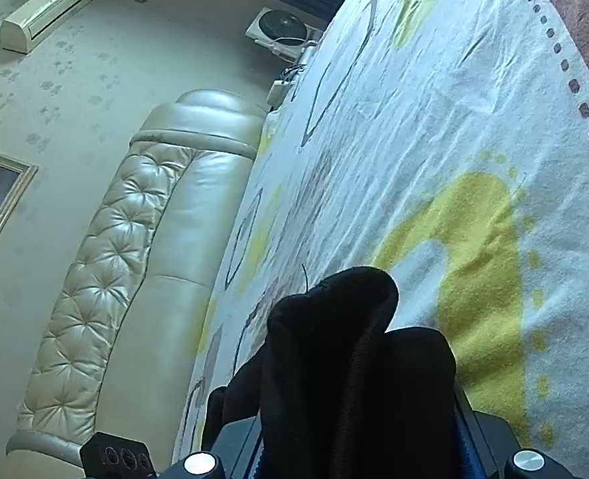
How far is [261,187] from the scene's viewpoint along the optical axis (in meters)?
1.108

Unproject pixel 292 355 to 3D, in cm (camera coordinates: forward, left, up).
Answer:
(9.2, 0.1, -2.7)

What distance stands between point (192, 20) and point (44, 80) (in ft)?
3.753

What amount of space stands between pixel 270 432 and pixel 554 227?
0.093m

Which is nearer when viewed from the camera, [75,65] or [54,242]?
[54,242]

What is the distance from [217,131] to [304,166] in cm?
128.2

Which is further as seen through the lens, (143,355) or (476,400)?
(143,355)

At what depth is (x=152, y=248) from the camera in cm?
139.8

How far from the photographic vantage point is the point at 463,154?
161mm

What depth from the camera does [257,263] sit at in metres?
0.681

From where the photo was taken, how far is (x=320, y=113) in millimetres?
598

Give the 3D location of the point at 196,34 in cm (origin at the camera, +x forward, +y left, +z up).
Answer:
(256.4, 73.5, 143.9)

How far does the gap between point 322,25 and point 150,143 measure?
5.876 feet

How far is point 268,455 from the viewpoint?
0.279 feet

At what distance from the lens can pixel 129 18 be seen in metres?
2.524

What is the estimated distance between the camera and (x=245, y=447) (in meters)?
0.086

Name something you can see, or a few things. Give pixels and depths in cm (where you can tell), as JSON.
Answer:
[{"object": "pants", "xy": [355, 381], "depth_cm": 9.0}, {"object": "padded cream headboard", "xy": [130, 249], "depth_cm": 140.1}, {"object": "air conditioner", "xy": [44, 13]}]
